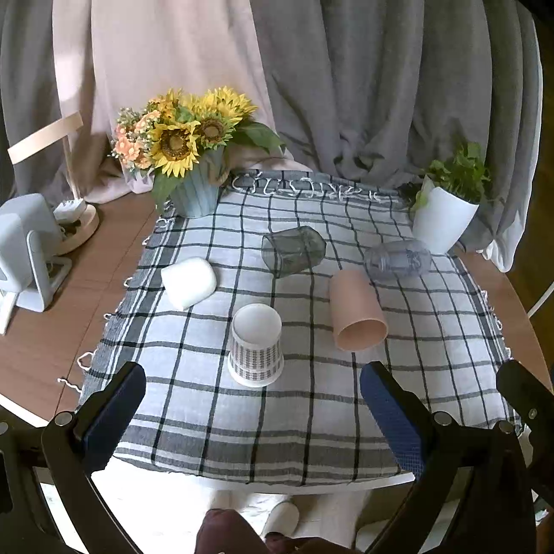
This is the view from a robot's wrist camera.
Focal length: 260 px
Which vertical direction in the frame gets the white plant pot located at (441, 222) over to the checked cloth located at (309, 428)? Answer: down
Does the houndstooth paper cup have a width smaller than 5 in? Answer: yes
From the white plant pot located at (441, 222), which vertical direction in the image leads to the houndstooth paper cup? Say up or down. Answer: down
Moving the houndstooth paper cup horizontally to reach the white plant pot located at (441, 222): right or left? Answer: right
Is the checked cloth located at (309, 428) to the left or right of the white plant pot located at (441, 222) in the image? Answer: left
